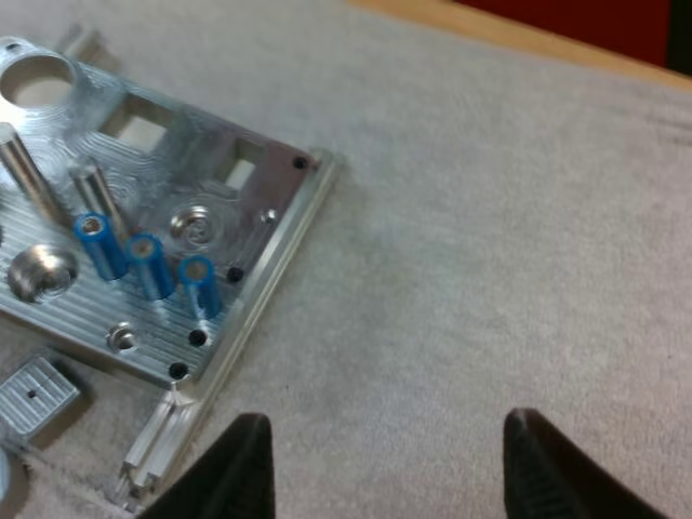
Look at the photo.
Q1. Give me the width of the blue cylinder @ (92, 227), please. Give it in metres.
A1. ~0.017 m

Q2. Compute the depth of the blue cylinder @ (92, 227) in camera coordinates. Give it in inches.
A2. ~14.4 in

